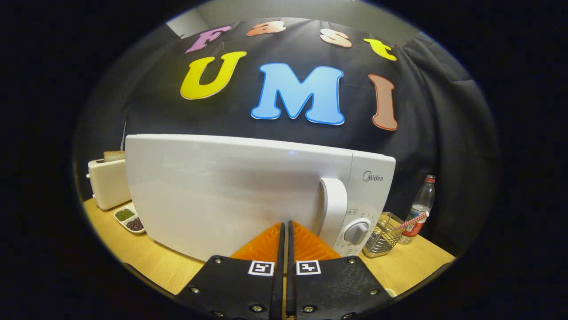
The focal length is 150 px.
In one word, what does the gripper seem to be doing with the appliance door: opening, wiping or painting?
Opening
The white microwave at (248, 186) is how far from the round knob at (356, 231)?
13.9 centimeters
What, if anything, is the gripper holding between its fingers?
Nothing, the fingers look closed together
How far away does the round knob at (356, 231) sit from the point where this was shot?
14.5 centimeters
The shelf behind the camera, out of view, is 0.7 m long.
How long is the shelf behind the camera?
The shelf behind the camera is 0.7 m long.
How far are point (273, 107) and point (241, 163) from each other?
41.7 centimeters
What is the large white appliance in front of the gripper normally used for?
Heating food
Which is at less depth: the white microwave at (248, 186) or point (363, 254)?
the white microwave at (248, 186)
